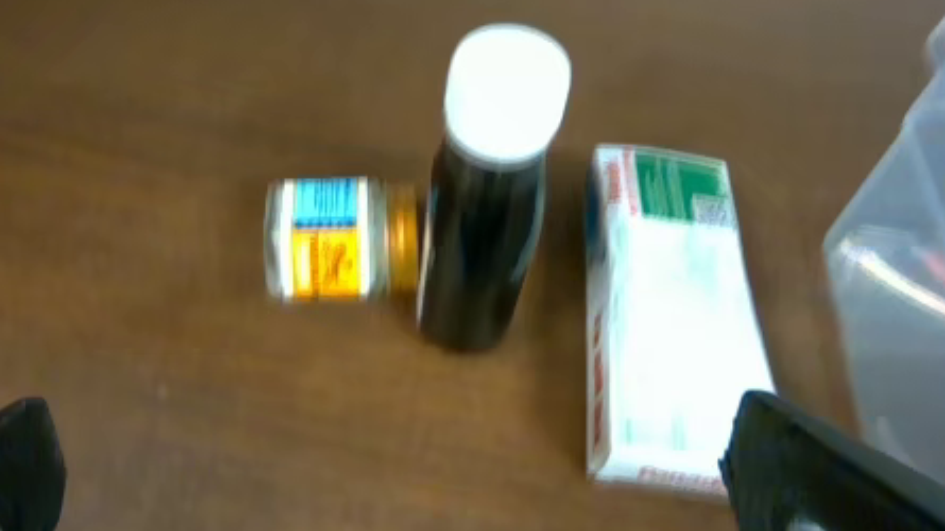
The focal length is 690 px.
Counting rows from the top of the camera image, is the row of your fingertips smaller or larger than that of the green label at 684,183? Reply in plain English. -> The row number is larger for the fingertips.
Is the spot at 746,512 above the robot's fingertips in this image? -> No.
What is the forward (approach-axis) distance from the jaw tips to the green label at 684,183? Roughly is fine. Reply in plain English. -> Depth-wise, along the approach, the green label at 684,183 lies in front of the fingers by 0.16 metres.
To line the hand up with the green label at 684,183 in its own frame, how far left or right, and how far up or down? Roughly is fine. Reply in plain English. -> In the gripper's own frame, pointing the fingers straight at the green label at 684,183 calls for a shift of 0.11 metres to the right and 0.04 metres down.
